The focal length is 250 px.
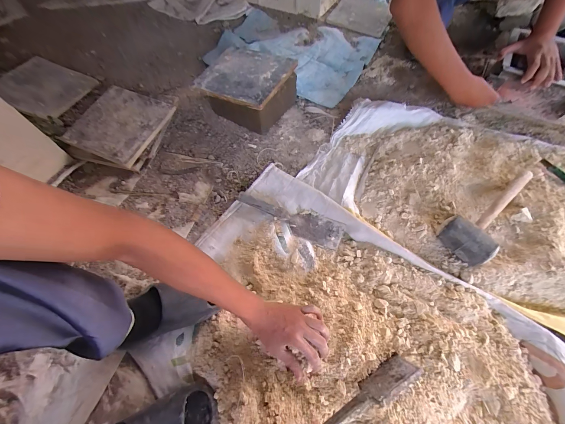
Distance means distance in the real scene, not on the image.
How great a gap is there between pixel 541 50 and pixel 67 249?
1.106m

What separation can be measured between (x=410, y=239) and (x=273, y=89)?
1.735 feet

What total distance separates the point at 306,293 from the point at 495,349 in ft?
1.154

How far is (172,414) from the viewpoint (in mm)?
400

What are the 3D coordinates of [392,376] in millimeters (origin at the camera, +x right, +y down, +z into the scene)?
(181, 272, 407)

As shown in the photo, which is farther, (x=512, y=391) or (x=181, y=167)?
(x=181, y=167)

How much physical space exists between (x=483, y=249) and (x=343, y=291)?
28.1 cm

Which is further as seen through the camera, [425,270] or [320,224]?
[320,224]

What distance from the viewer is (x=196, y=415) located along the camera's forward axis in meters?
0.414

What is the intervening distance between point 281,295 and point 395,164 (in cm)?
44.4

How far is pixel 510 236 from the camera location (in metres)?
0.543

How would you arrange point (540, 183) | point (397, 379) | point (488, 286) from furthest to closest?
point (540, 183) → point (488, 286) → point (397, 379)

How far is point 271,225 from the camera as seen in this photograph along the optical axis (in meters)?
0.593

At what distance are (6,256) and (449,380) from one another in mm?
608

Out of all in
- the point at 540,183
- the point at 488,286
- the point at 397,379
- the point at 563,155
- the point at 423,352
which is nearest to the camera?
the point at 397,379

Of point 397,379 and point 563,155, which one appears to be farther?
point 563,155

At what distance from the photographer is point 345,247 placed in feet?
1.855

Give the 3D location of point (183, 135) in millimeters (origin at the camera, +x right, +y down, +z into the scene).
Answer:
(-305, -234, 758)

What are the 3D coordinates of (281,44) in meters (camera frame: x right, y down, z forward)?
(-0.003, -0.661, 0.972)

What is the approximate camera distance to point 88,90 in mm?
851

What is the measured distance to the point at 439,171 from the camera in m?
0.614

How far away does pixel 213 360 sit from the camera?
460 mm

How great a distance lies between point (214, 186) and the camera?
0.678 metres
